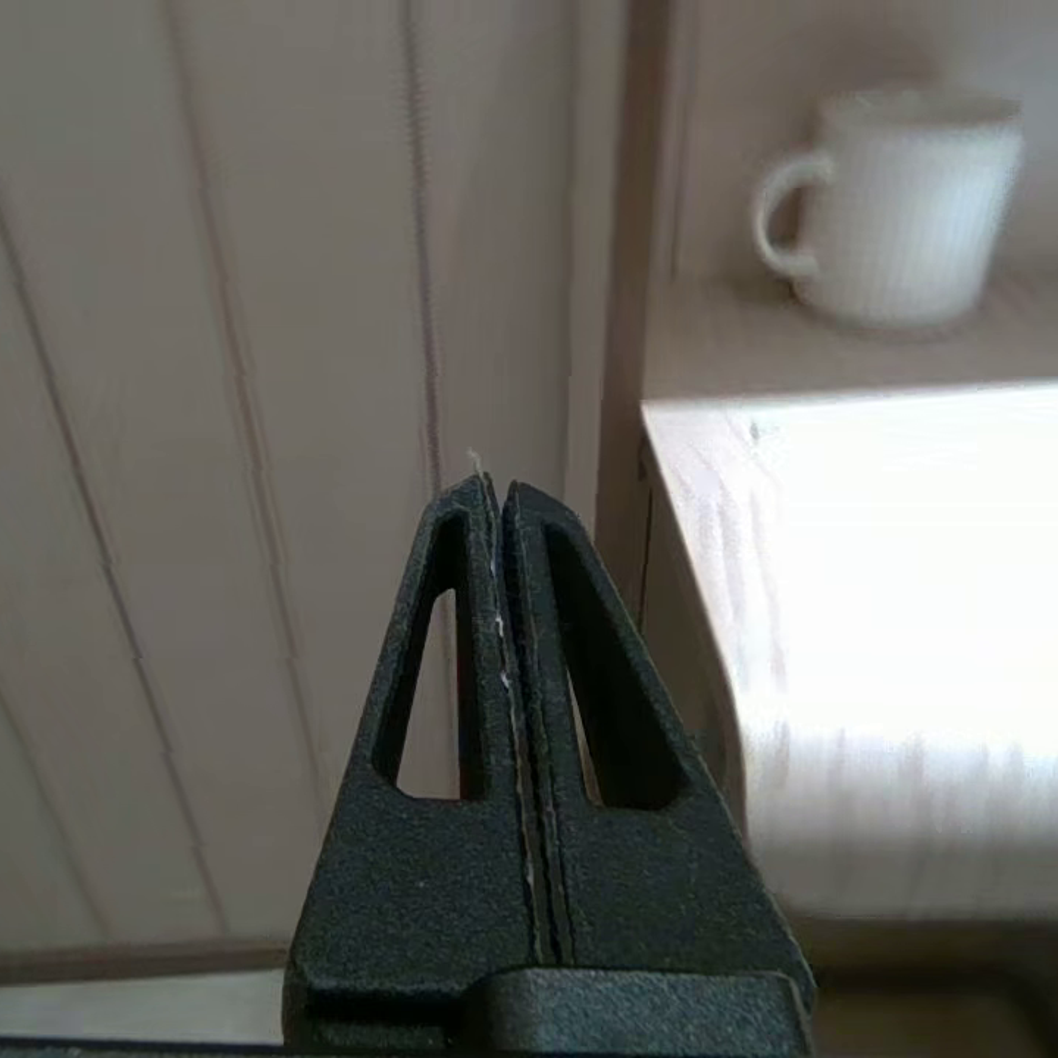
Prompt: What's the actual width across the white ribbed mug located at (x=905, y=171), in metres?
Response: Looks like 0.112 metres.

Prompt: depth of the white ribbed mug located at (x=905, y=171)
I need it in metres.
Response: Roughly 0.455 metres from the viewpoint.

